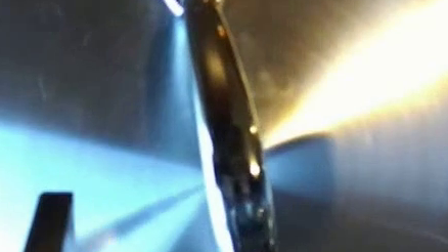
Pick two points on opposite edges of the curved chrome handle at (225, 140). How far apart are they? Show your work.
Actual size ≈ 1.3 cm
Edges: (203, 145), (258, 134)
Apparent size = sqrt((258 - 203)^2 + (145 - 134)^2) = 56 px
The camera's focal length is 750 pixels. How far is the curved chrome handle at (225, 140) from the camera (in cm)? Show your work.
Distance = focal length * actual size / apparent size = 750 * 1.3 / 56 = 17.4 cm
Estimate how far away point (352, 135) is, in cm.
20.3
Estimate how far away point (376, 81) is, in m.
0.200
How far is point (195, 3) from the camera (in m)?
0.185
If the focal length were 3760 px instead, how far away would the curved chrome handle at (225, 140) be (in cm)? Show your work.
Distance = focal length * actual size / apparent size = 3760 * 1.3 / 56 = 87.3 cm
